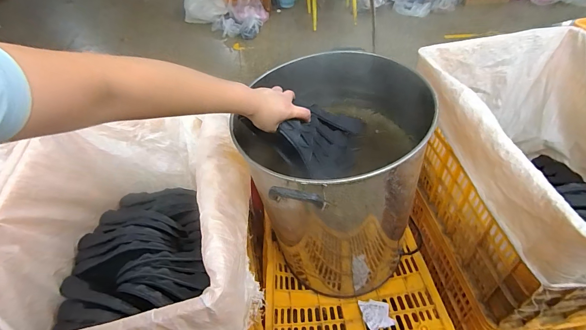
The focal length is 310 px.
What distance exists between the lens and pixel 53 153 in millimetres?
793

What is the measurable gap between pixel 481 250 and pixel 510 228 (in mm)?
154

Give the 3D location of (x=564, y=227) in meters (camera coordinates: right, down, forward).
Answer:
(0.428, 0.098, 0.481)

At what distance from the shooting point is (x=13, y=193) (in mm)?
653

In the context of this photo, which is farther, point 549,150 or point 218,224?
point 549,150

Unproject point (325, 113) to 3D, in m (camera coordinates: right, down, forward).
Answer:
(0.067, -0.108, 0.638)

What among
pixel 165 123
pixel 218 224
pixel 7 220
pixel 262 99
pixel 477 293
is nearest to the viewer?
pixel 262 99

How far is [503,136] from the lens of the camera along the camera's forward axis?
2.035ft

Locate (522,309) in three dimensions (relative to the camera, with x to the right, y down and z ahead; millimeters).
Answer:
(477, 301, 635)

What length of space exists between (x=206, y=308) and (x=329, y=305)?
1.656ft

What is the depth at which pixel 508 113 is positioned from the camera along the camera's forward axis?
3.334 ft

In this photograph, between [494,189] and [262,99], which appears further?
[494,189]

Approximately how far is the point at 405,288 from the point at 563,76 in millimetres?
792

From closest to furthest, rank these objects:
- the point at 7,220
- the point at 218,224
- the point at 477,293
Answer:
the point at 218,224
the point at 7,220
the point at 477,293

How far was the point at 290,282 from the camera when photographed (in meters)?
0.903

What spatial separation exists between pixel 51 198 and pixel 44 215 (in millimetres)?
47

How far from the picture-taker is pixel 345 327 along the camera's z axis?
0.799m

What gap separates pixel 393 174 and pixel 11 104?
45.9 cm

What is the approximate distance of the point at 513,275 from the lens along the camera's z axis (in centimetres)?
64.7

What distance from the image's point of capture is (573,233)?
47.1cm

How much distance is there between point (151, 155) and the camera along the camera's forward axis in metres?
0.977

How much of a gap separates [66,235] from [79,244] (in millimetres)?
44

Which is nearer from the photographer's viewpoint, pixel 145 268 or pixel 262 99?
pixel 262 99
